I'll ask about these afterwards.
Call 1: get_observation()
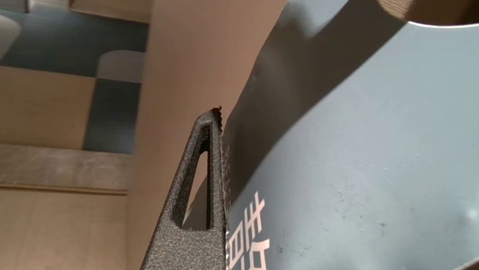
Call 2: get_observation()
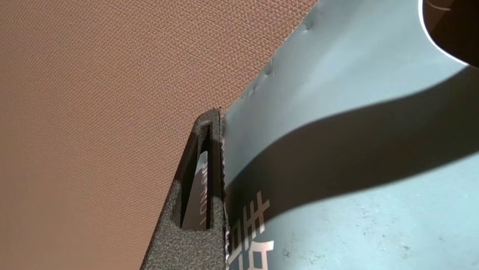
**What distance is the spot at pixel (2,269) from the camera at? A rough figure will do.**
Roughly 0.4 m from the viewpoint.

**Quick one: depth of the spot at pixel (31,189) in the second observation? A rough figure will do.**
The camera is 0.3 m from the spot at pixel (31,189) in the second observation.

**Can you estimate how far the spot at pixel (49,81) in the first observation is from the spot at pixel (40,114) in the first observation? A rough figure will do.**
About 0.3 m apart.

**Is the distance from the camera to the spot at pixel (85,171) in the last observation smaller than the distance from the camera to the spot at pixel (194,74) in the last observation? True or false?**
False

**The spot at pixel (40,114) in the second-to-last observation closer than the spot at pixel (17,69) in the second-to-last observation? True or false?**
True

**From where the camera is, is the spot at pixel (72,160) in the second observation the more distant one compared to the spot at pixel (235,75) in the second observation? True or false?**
True

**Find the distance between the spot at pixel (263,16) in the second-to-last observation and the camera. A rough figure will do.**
Maybe 0.3 m.

